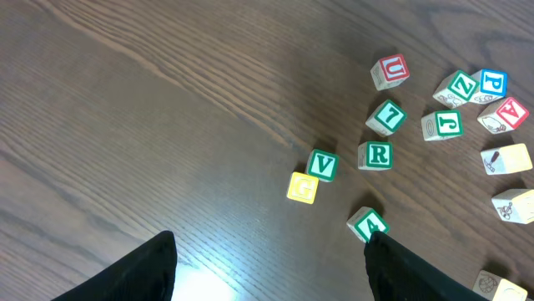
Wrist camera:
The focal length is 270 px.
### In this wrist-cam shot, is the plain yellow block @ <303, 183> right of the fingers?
yes

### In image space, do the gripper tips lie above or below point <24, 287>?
above

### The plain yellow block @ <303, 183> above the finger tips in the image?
yes

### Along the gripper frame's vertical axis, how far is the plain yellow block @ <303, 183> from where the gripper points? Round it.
down by 9 centimeters

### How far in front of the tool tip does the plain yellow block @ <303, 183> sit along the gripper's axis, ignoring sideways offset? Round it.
~19 centimeters

